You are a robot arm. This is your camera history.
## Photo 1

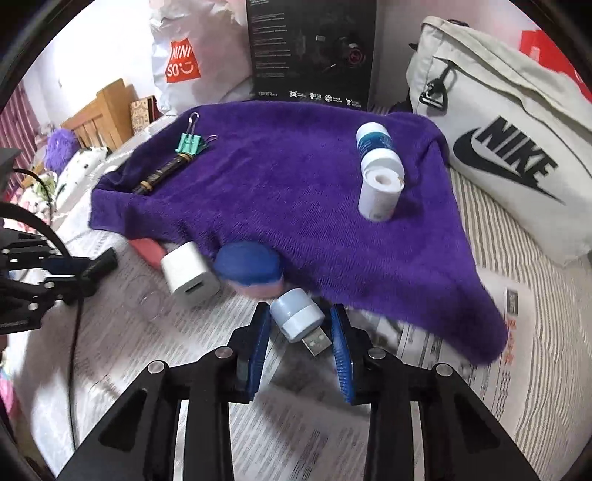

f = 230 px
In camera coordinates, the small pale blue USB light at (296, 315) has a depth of eleven centimetres.
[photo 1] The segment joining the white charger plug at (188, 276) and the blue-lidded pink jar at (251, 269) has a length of four centimetres.
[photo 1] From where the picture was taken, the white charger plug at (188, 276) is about twelve centimetres away.
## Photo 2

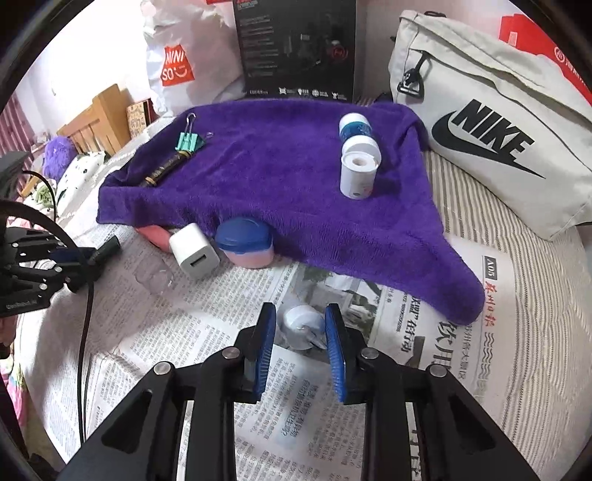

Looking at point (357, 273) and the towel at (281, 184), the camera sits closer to point (357, 273).
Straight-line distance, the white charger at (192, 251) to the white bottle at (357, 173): thirteen centimetres.
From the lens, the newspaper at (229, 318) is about fourteen centimetres away.
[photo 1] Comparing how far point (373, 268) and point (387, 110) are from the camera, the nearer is point (373, 268).
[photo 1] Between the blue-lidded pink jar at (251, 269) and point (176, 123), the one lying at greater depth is point (176, 123).
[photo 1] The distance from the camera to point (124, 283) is fourteen centimetres.
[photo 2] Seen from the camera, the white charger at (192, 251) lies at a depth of fourteen centimetres.
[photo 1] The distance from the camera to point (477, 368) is ten centimetres.
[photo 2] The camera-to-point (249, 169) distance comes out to twenty-two centimetres.
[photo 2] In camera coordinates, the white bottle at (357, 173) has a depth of sixteen centimetres.
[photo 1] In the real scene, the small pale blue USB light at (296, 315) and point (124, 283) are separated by fifteen centimetres, point to point.
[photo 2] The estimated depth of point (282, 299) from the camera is fifteen centimetres.
